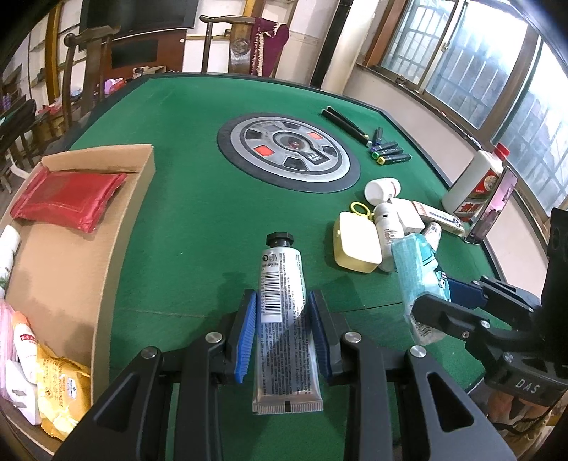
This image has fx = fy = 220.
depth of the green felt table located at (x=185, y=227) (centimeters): 18.9
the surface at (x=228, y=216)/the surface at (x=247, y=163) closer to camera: surface at (x=228, y=216)
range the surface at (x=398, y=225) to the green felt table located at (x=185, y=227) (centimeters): 22.1
